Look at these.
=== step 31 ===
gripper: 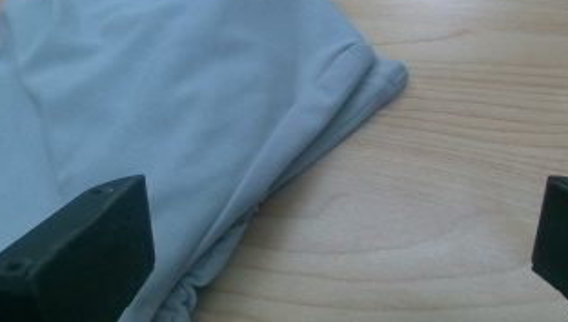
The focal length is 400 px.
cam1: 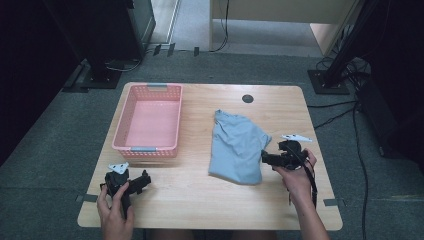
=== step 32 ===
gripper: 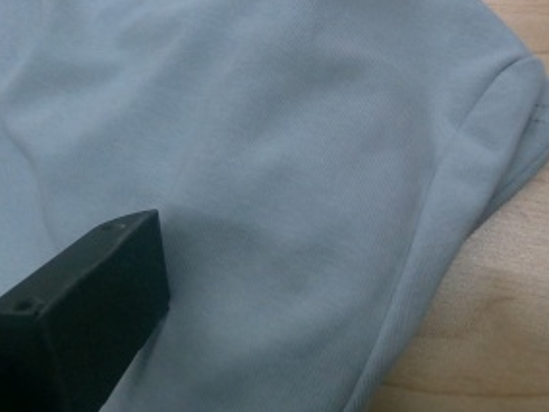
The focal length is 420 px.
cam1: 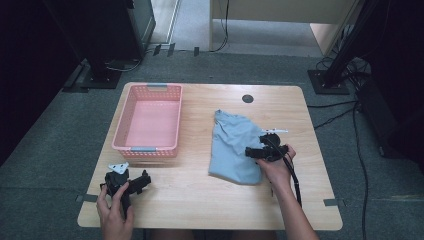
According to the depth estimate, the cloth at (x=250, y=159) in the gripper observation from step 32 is 8.6 cm from the camera.
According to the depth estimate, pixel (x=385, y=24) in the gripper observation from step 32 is 10.0 cm from the camera.
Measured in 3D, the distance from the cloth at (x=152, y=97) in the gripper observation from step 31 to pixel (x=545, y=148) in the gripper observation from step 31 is 16.4 cm.
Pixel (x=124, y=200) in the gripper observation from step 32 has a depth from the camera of 9.8 cm.
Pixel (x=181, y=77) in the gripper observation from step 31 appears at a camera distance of 15.5 cm.
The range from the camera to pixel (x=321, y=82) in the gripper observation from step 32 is 9.0 cm.
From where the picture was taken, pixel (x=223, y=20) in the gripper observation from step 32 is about 9.7 cm away.
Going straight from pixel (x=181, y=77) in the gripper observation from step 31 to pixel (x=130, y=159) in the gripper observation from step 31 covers 3.7 cm.
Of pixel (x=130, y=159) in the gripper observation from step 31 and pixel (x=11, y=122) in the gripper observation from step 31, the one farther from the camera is pixel (x=11, y=122) in the gripper observation from step 31.
